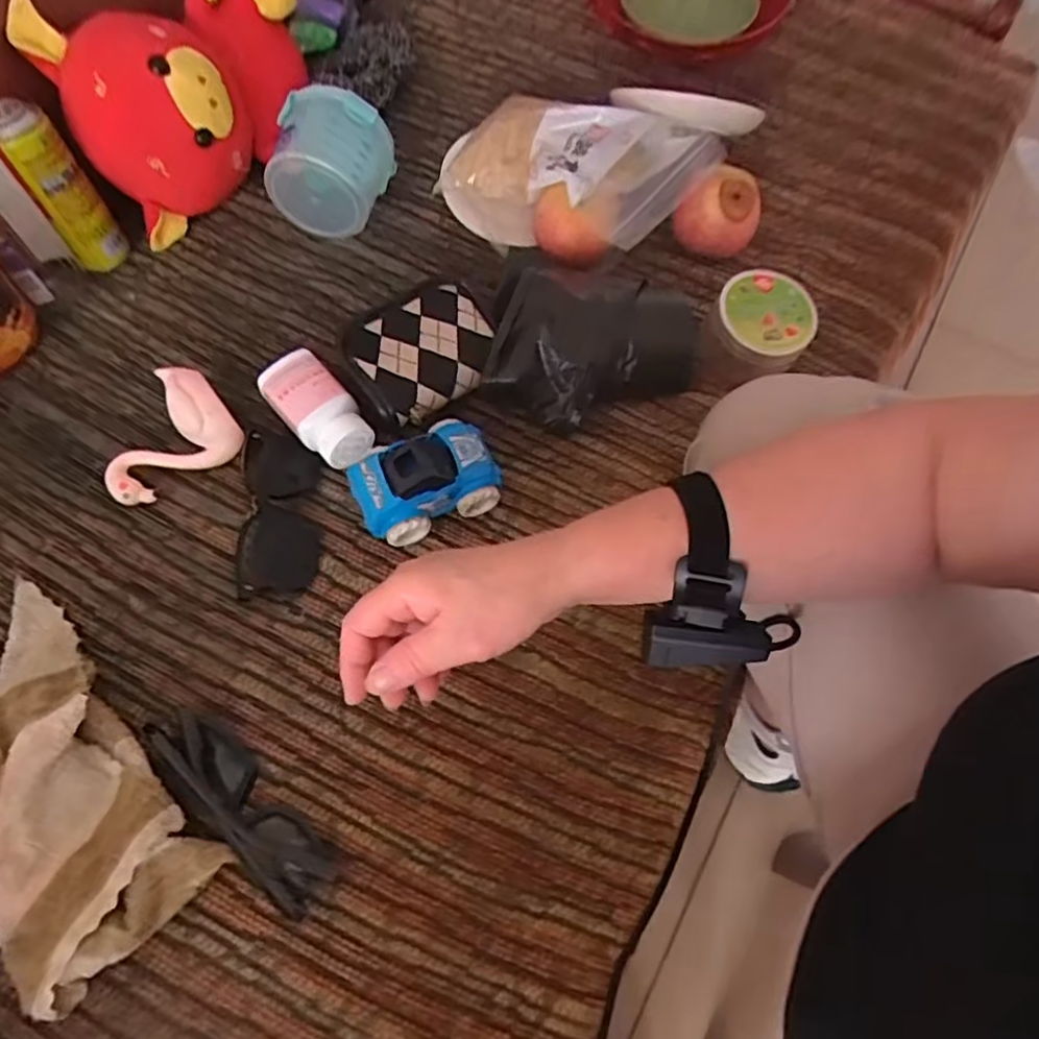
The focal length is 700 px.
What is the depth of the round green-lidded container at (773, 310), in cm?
58.9
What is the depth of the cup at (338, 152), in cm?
62.6
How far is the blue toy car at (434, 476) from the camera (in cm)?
51.8
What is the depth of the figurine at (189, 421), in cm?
53.2
